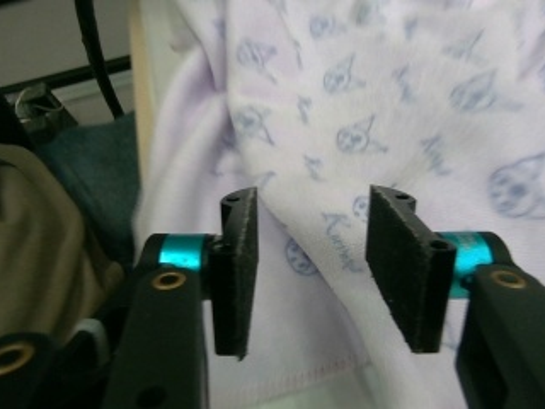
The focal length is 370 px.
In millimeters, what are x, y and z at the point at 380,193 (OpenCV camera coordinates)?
(30, -3, 103)

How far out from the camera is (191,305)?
6.2 centimetres

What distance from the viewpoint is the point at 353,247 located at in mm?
168

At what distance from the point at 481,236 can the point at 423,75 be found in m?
0.18

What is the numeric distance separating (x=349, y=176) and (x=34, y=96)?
1154 millimetres

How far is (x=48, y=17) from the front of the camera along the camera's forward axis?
151.7 centimetres

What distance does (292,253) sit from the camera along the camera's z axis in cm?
17.5

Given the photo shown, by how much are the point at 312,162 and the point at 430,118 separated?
0.07 meters

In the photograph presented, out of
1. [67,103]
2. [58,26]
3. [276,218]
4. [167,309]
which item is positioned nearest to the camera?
[167,309]

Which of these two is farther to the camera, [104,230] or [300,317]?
[104,230]

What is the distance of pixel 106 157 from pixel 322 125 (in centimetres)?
22.9

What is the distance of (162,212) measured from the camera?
198 millimetres

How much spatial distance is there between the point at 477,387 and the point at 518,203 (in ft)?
0.44

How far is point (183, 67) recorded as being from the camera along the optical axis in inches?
10.15

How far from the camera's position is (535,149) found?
0.19m

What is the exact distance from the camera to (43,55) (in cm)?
136.2

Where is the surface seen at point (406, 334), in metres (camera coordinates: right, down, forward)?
(0.030, 0.029, 0.082)

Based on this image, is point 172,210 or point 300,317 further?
point 172,210

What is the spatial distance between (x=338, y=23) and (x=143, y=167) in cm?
16.9

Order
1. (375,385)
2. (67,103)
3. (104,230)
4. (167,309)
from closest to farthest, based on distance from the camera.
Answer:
1. (167,309)
2. (375,385)
3. (104,230)
4. (67,103)

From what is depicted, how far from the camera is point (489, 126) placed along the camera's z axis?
19.8 centimetres

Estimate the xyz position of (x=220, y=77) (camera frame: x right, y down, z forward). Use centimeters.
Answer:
(-3.4, -8.3, 24.3)

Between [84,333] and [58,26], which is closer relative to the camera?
[84,333]
